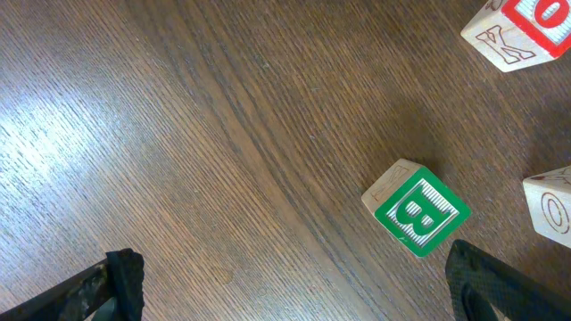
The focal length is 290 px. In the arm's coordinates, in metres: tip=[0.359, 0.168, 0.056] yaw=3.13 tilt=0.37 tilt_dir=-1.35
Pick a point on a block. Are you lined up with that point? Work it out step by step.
Block: at (518, 30)
Where the gripper would land: (294, 212)
Gap right in the picture: about 0.088 m
Gap up in the picture: about 0.083 m
Picture right, in the arm's axes = (cos(yaw), sin(yaw)) = (cos(3.13), sin(3.13)) = (-1.000, 0.012)
Picture up, in the arm's axes = (-sin(yaw), cos(yaw)) = (-0.012, -1.000)
Move = gap right * picture right + gap up * picture up = 0.088 * (-1.000, 0.012) + 0.083 * (-0.012, -1.000) = (-0.089, -0.082) m
New position = tip + move = (0.359, 0.168) + (-0.089, -0.082) = (0.270, 0.086) m
Length of the move = sqrt((-0.089)^2 + (-0.082)^2) = 0.121 m
Lined up (within 0.02 m)? 0.121 >= 0.02, so no
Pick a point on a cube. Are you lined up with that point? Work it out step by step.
Cube: at (546, 186)
Where the gripper would land: (294, 212)
Gap right in the picture: about 0.116 m
Gap up in the picture: about 0.020 m
Picture right, in the arm's axes = (cos(yaw), sin(yaw)) = (cos(3.13), sin(3.13)) = (-1.000, 0.012)
Picture up, in the arm's axes = (-sin(yaw), cos(yaw)) = (-0.012, -1.000)
Move = gap right * picture right + gap up * picture up = 0.116 * (-1.000, 0.012) + 0.020 * (-0.012, -1.000) = (-0.116, -0.019) m
New position = tip + move = (0.359, 0.168) + (-0.116, -0.019) = (0.243, 0.149) m
Length of the move = sqrt((-0.116)^2 + (-0.019)^2) = 0.118 m
Lined up (within 0.02 m)? 0.118 >= 0.02, so no
